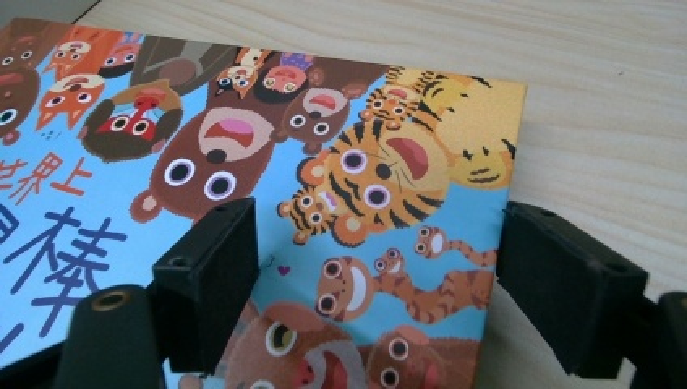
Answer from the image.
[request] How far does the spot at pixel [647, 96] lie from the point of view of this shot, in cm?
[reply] 14.1 centimetres
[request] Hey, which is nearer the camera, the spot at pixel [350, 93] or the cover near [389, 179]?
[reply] the cover near [389, 179]
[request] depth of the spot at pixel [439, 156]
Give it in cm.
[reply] 10.2 centimetres
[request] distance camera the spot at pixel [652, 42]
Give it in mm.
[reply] 152 millimetres
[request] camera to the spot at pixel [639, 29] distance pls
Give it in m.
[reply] 0.157 metres
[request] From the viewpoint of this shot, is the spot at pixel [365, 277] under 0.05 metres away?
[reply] no
